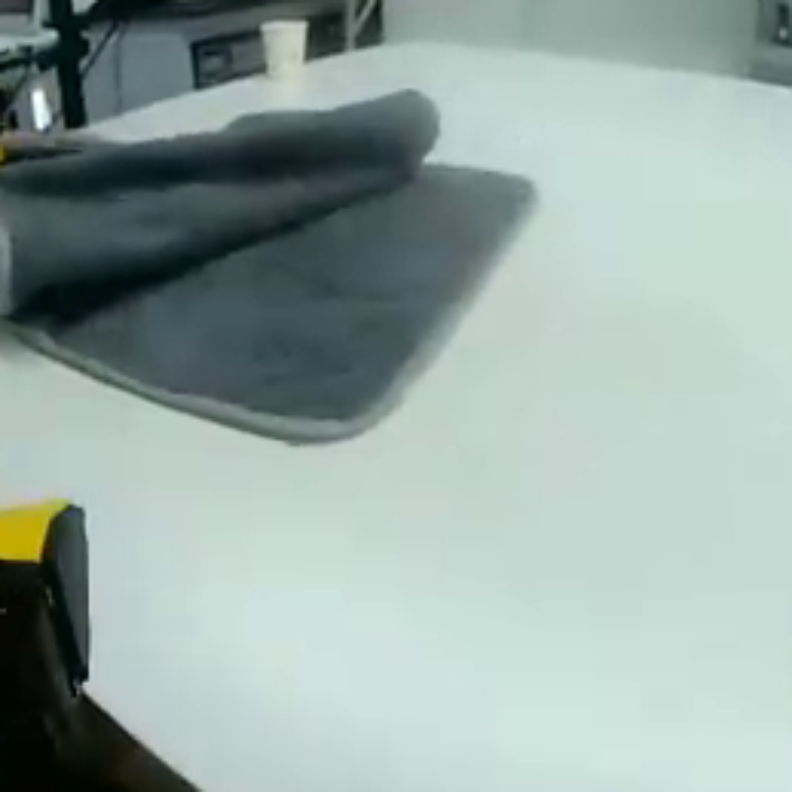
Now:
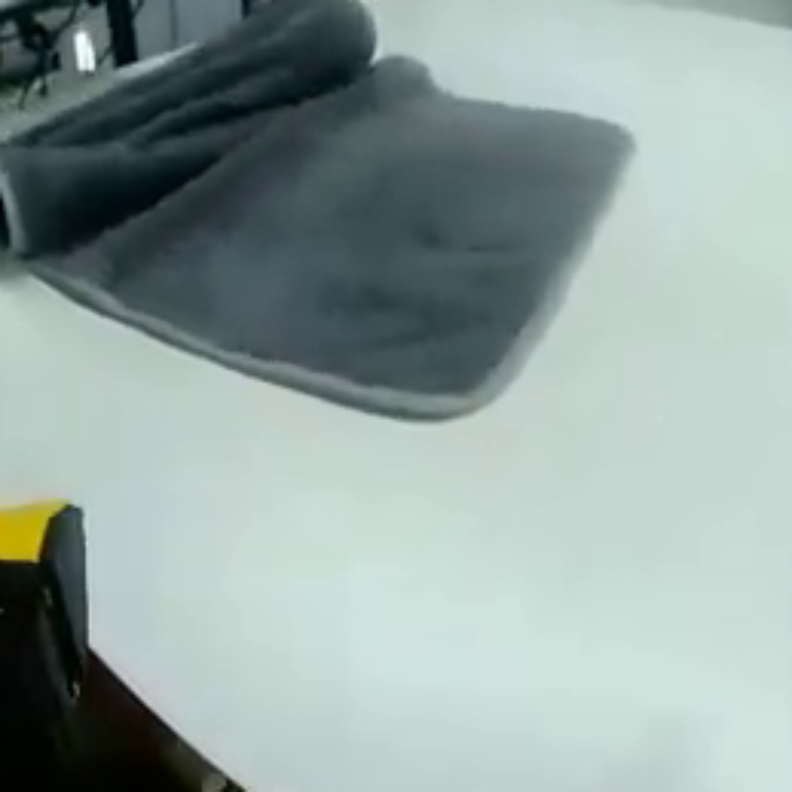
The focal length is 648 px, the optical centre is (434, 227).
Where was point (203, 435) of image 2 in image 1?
[127, 455]
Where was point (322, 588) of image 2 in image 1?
[218, 577]
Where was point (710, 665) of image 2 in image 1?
[554, 650]
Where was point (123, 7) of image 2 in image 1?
[72, 71]
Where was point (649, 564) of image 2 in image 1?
[503, 562]
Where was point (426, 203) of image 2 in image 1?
[334, 256]
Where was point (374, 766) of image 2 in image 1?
[252, 722]
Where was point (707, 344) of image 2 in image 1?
[580, 374]
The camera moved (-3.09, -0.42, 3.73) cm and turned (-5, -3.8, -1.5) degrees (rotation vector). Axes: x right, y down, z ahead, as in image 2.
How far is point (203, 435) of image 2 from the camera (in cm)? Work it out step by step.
Same point in image 1: (127, 455)
Lens distortion: too large to triangulate
Depth ≈ 21.6 cm
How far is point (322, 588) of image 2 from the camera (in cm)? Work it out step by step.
Same point in image 1: (218, 577)
Lens distortion: too large to triangulate
Depth ≈ 16.4 cm
